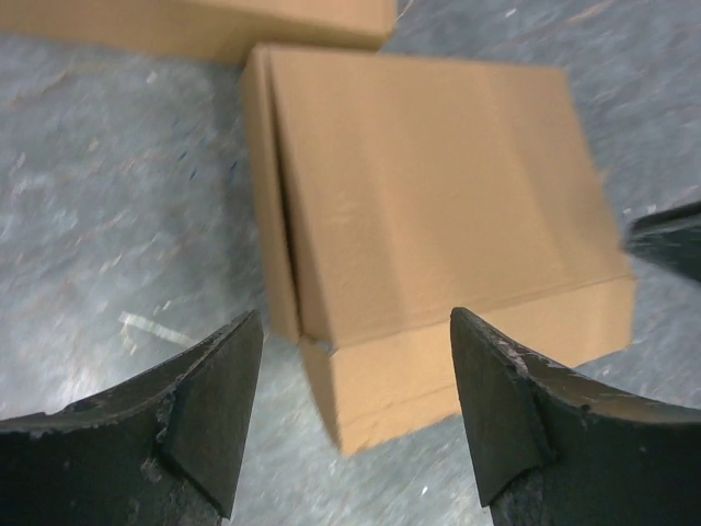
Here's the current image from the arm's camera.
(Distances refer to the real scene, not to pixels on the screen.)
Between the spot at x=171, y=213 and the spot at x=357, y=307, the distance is 0.149m.
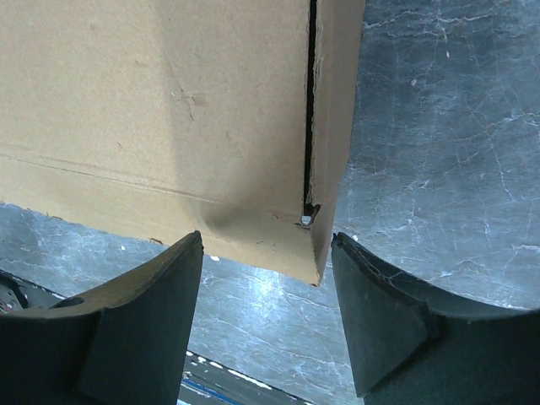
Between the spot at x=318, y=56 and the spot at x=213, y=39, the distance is 0.033m.
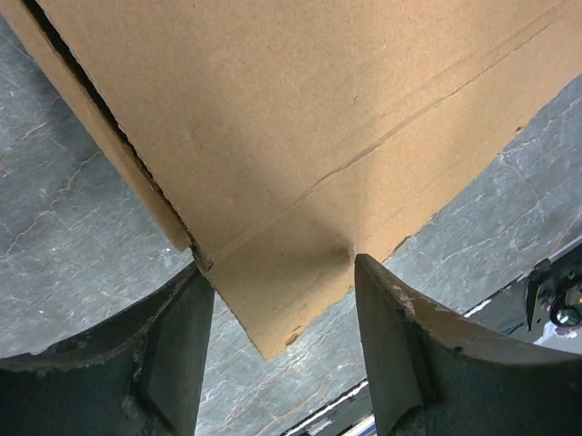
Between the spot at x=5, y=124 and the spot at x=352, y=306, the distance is 0.212m.
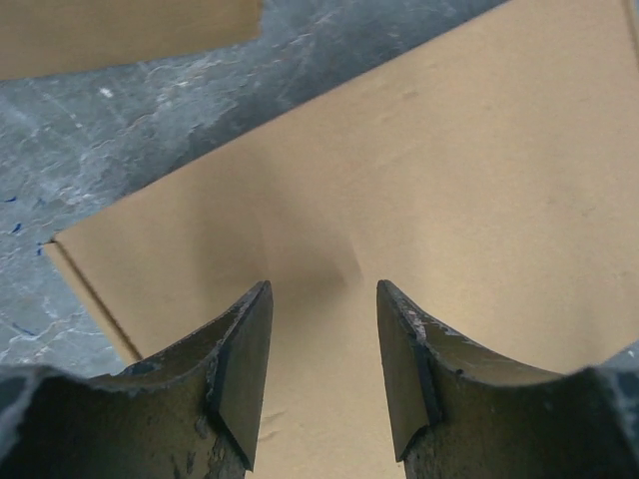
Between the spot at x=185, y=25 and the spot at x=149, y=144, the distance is 0.060m.
